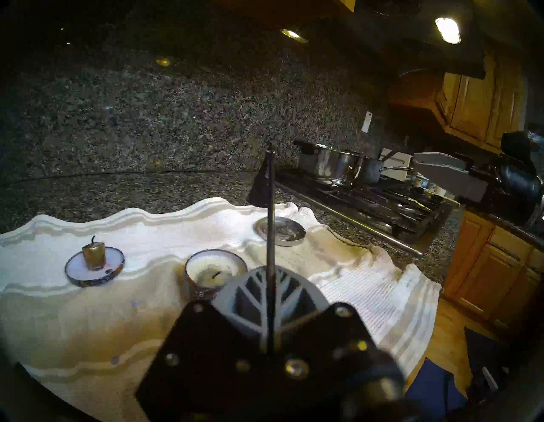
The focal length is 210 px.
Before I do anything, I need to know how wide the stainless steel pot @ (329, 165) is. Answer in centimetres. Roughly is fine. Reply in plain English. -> 10 cm
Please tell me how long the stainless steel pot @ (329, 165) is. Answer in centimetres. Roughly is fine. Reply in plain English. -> Roughly 18 cm at its longest.
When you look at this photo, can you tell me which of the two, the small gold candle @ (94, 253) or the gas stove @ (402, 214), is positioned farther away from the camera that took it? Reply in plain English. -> The gas stove is the more distant one.
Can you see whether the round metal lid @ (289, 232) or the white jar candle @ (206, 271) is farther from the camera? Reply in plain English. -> The round metal lid is further away.
